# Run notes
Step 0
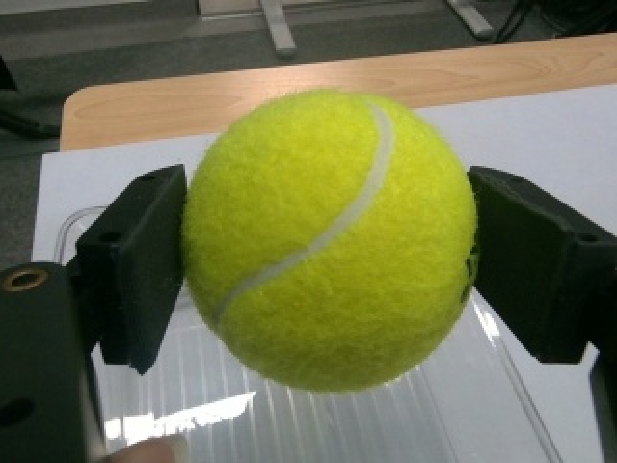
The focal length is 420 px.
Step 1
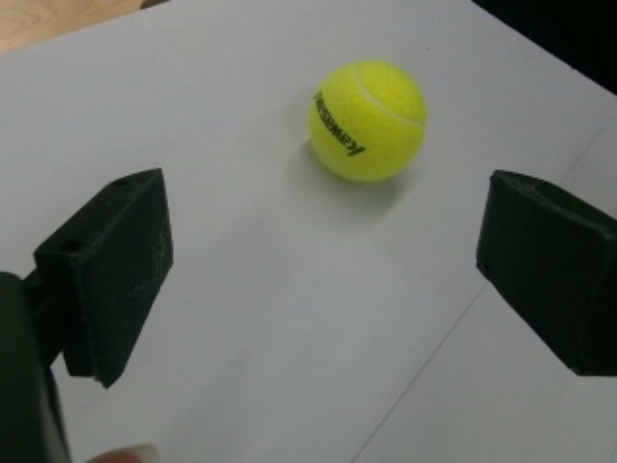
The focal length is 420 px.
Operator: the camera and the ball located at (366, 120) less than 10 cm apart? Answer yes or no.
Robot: no
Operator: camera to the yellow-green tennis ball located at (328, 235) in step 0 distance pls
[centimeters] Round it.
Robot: From the lens, the yellow-green tennis ball located at (328, 235) in step 0 is about 8 cm away.
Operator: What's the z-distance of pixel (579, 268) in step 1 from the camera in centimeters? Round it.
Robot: Pixel (579, 268) in step 1 is at a depth of 8 cm.
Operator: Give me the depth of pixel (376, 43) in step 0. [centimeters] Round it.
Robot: Pixel (376, 43) in step 0 has a depth from the camera of 159 cm.
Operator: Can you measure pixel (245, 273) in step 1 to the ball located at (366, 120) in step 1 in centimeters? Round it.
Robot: The direct distance between pixel (245, 273) in step 1 and the ball located at (366, 120) in step 1 works out to 10 cm.
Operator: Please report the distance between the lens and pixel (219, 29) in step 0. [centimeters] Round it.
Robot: Pixel (219, 29) in step 0 appears at a camera distance of 157 cm.
